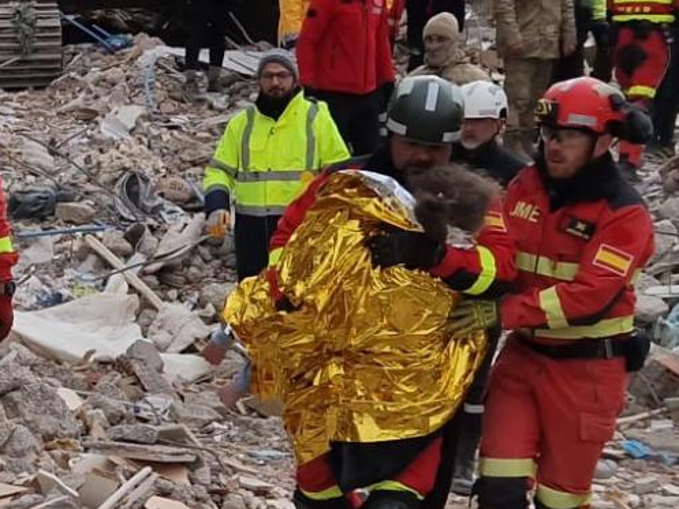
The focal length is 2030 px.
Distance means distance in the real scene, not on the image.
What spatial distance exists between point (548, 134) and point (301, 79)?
629 centimetres

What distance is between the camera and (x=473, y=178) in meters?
6.28

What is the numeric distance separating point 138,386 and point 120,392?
0.21 metres

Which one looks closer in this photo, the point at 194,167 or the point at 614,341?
the point at 614,341

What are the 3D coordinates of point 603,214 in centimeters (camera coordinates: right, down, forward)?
(86, -13, 658)

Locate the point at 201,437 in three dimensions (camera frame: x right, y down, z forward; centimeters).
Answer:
(-66, 88, 976)

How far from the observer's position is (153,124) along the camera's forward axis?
52.2 feet

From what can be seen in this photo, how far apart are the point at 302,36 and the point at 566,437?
21.8 feet

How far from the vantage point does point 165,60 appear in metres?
17.4

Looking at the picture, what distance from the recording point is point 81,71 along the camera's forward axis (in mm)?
17888

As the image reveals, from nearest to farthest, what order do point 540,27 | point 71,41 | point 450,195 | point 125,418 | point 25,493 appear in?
point 450,195 < point 25,493 < point 125,418 < point 540,27 < point 71,41

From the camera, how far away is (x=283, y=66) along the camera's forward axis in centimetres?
1037

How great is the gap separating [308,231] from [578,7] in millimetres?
9801

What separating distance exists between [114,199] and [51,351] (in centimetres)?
325

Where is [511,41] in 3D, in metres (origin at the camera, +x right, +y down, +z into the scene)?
(1.26, -1.56, 14.84)

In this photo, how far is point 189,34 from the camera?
1709cm

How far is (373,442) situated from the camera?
6.29 meters

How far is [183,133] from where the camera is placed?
1581cm

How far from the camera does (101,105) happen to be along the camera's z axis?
53.8 ft

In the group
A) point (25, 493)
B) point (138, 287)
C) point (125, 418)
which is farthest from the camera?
point (138, 287)

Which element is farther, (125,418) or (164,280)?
(164,280)

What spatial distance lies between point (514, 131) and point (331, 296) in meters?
8.67

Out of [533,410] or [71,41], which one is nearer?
[533,410]
